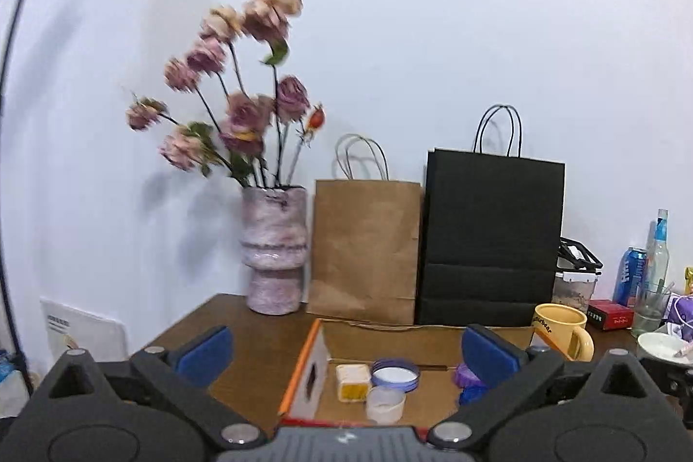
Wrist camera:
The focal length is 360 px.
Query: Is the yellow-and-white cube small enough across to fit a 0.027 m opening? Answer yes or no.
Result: no
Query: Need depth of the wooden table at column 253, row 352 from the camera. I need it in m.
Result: 0.520 m
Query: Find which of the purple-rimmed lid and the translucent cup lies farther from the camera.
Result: the purple-rimmed lid
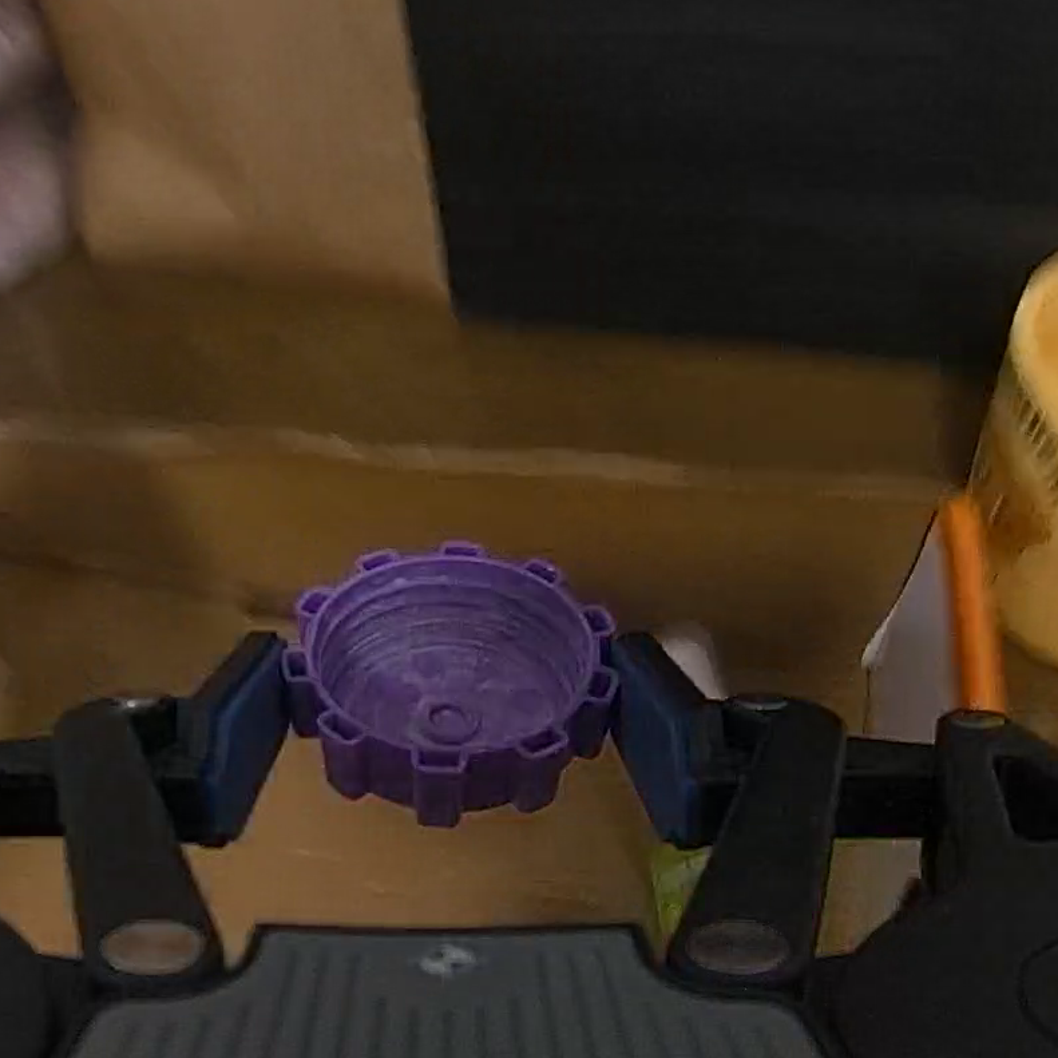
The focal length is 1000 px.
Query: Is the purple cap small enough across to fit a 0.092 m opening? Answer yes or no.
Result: yes
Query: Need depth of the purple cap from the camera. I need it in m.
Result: 0.138 m
